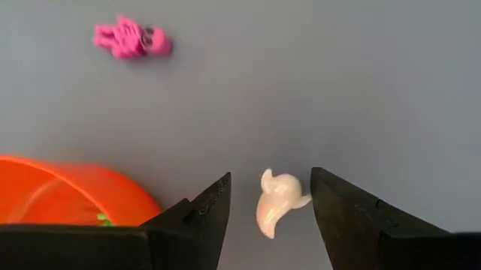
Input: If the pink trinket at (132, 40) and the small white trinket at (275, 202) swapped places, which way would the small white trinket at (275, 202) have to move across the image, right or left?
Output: left
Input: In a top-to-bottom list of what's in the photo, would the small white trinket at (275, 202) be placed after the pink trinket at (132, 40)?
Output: yes
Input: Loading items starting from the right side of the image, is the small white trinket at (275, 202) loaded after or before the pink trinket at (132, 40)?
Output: before
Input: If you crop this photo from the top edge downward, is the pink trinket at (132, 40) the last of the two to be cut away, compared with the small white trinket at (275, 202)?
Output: no
